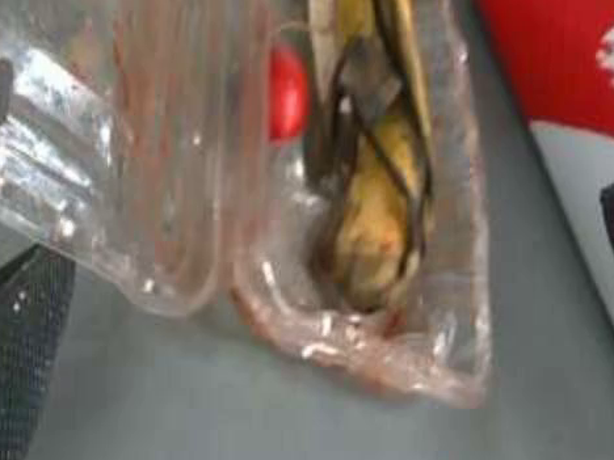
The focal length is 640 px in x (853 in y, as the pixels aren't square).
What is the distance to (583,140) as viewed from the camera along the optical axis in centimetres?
28.9

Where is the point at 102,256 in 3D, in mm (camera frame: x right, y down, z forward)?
(-47, 4, 145)

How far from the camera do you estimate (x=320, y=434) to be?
0.173 m

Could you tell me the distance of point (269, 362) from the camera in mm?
170

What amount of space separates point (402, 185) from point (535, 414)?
0.091m

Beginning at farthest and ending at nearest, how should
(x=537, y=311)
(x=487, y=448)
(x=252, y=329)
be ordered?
(x=537, y=311)
(x=487, y=448)
(x=252, y=329)

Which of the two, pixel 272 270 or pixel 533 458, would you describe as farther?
pixel 533 458

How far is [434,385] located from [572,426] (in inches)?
3.11

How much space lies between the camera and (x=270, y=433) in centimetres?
16.4

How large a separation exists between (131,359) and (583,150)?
22.3cm

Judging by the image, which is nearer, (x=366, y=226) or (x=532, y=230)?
(x=366, y=226)

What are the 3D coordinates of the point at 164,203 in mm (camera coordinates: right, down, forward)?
(-36, -5, 160)

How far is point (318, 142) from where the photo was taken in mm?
199

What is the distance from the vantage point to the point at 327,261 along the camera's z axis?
18.9cm

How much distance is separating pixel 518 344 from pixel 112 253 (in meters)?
0.155

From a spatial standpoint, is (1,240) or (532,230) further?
(532,230)

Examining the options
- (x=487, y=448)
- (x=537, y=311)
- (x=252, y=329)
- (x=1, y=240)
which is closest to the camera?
(x=1, y=240)

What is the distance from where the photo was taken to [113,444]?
138mm

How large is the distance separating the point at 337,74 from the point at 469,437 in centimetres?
9.6

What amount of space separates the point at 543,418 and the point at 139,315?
0.508ft

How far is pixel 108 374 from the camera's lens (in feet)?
0.466

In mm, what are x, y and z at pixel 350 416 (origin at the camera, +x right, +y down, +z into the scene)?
(12, 39, 181)

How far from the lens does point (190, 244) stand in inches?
6.39
